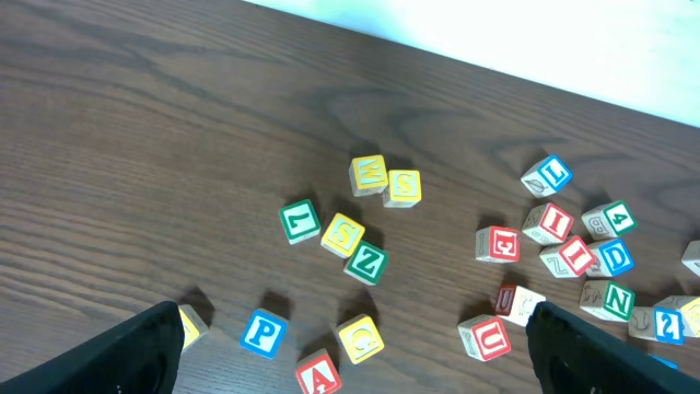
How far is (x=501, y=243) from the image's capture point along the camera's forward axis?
1.098 feet

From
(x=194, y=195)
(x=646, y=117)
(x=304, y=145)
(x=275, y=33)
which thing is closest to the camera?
(x=194, y=195)

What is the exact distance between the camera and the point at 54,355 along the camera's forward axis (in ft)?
0.952

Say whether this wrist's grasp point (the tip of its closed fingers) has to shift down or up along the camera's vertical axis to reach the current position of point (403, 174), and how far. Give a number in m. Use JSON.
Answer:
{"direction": "up", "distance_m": 0.055}

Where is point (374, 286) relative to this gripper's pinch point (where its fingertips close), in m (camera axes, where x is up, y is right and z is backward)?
(-0.051, 0.022, -0.244)

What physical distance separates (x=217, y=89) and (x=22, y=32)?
0.200 metres

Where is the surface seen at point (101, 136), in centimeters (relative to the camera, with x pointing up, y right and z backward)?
(5.9, -24.3, -34.0)

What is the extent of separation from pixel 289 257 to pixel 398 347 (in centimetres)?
13.1

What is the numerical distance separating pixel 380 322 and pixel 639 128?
391 mm

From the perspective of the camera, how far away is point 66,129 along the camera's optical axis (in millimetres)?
337

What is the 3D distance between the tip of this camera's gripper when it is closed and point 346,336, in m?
0.218

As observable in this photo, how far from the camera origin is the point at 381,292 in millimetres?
338

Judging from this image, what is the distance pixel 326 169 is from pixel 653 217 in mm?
373

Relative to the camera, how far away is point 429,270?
0.350 metres

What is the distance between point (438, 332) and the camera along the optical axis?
33.6cm

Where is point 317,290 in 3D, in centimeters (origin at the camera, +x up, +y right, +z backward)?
(-8.7, -3.3, -33.1)

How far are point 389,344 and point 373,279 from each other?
0.068 meters

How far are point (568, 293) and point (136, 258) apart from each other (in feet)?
1.382

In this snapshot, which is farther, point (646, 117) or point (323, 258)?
point (646, 117)

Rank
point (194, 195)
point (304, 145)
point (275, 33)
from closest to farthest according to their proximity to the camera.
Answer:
1. point (194, 195)
2. point (304, 145)
3. point (275, 33)

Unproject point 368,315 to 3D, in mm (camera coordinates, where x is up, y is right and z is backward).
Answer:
(-103, 13, -310)

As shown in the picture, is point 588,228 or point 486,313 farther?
point 588,228

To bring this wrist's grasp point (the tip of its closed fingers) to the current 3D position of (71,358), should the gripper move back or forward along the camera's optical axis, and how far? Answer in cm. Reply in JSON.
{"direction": "back", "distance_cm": 3.1}

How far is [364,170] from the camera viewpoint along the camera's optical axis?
13.18 inches

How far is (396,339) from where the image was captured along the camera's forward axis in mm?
329

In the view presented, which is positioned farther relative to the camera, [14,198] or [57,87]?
[57,87]

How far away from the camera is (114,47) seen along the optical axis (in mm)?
365
